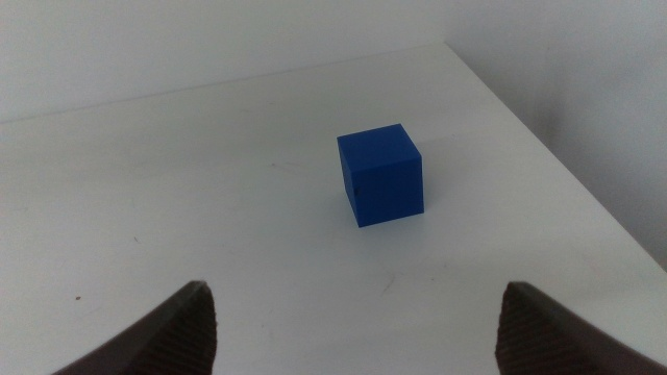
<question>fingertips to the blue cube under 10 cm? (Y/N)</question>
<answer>N</answer>
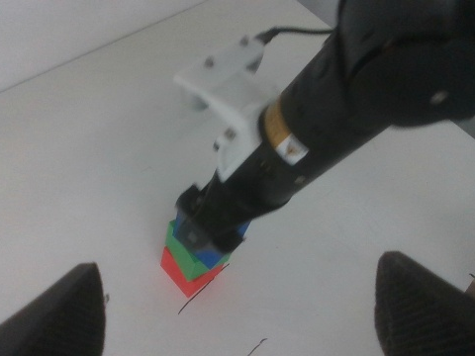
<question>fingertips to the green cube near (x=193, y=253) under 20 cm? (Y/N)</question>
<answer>N</answer>
